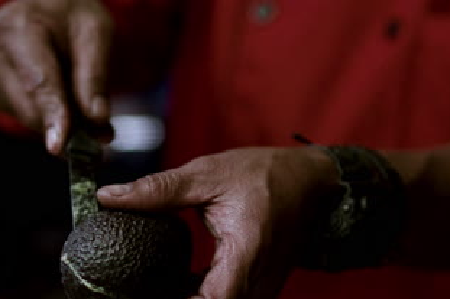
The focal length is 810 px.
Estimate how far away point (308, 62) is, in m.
0.590
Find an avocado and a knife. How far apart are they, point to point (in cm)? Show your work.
Avocado: at (126, 265), depth: about 41.1 cm
Knife: at (83, 174), depth: about 48.8 cm
Difference across the image: about 5.6 cm
Depth difference = 48.8 - 41.1 = 7.7 cm
Distance = sqrt(difference across the image^2 + depth difference^2) = sqrt(5.6^2 + 7.7^2) = 9.5 cm
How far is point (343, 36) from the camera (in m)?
0.582
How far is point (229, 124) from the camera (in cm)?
64.1
